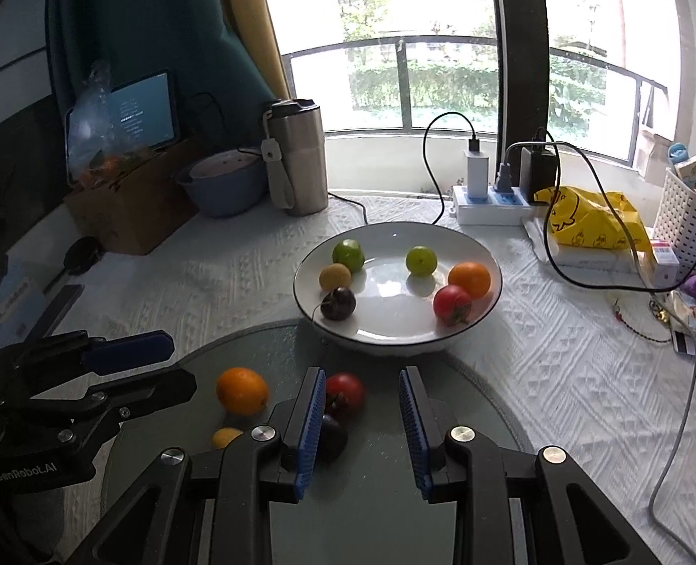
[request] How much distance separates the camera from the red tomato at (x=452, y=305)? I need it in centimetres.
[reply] 21.3
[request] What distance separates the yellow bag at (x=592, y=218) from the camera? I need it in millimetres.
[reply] 234
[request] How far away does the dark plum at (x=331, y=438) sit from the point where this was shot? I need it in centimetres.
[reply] 15.9
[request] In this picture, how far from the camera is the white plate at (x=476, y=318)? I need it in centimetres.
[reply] 21.0
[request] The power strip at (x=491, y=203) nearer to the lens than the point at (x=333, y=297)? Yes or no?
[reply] no
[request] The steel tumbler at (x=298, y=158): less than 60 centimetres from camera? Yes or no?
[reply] yes
